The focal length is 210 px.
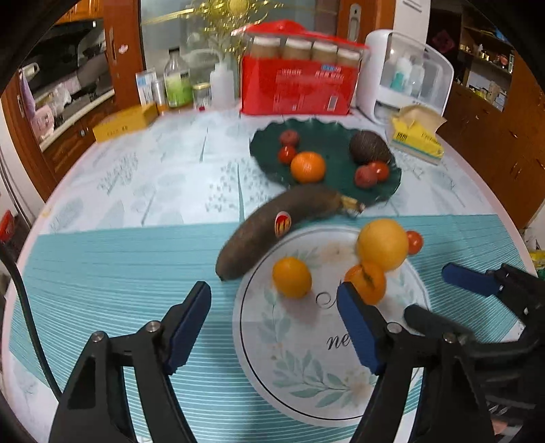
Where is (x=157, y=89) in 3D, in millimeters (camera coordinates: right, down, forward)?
(-317, -395, 421)

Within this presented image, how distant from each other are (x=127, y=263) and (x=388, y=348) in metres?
0.241

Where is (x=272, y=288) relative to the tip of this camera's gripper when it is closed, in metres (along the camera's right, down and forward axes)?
(0.001, 0.017, 0.053)

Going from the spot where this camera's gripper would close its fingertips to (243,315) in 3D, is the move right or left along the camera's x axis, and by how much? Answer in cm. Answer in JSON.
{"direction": "left", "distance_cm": 2.4}

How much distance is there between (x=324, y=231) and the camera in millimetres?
227

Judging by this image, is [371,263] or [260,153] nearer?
[371,263]

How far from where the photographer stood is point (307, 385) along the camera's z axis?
0.428 feet

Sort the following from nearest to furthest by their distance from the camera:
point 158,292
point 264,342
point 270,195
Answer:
point 264,342
point 158,292
point 270,195

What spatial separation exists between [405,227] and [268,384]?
0.242 meters

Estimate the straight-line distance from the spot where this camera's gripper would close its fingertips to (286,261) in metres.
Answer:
0.044

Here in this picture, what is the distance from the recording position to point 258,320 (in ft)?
0.542

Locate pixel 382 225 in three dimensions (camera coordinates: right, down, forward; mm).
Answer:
(103, -6, 176)

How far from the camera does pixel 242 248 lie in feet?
0.586

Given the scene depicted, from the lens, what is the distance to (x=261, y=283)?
0.612 feet

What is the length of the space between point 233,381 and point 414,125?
535mm

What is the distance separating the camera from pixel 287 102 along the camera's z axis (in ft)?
1.352

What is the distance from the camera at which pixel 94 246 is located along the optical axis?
198 millimetres

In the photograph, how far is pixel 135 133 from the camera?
0.403 meters

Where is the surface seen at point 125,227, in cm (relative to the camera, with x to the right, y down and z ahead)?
(-18.6, -0.5, 22.1)

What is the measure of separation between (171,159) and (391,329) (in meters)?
0.368

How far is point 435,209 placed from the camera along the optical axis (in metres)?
0.265

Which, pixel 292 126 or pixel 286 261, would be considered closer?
pixel 286 261

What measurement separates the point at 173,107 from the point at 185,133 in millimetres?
182

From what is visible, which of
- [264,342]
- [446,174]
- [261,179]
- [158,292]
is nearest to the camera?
[264,342]

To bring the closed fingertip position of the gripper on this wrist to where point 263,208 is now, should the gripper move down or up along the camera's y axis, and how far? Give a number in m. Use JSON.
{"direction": "up", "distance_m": 0.056}

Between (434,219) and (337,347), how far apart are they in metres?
0.246

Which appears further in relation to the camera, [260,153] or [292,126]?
[292,126]
